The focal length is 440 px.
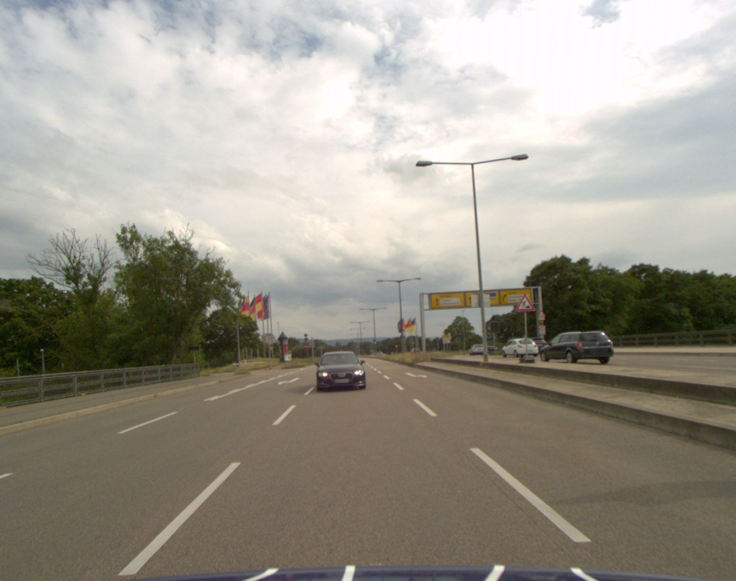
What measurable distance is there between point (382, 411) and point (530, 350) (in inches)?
977

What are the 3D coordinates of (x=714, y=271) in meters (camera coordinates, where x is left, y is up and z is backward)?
(-60.70, 2.84, -81.03)

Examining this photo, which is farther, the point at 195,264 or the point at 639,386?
the point at 195,264

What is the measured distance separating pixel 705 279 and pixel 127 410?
8342 cm

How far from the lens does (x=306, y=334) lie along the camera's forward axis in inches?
2364

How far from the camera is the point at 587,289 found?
5308cm

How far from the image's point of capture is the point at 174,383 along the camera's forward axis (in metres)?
25.8

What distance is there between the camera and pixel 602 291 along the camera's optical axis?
5578 centimetres

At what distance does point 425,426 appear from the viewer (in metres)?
8.61

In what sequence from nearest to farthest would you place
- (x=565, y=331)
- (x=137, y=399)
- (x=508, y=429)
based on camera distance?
(x=508, y=429), (x=137, y=399), (x=565, y=331)

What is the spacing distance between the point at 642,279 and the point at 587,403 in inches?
2639

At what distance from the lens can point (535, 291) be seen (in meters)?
57.8

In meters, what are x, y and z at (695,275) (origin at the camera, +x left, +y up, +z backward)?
(-51.36, 2.03, -72.28)

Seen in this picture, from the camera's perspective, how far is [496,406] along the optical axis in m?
10.9

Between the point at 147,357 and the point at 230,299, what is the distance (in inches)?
366

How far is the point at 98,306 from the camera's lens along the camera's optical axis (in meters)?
29.7

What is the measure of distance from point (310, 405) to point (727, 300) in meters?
77.9

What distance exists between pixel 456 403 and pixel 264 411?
208 inches

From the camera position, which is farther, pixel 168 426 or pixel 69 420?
pixel 69 420

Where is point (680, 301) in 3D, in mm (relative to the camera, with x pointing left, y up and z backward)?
(-41918, -1798, -61399)

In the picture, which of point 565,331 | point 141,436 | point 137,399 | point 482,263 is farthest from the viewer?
point 565,331

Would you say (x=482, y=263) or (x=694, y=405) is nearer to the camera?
(x=694, y=405)

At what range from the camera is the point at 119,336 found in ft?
85.1
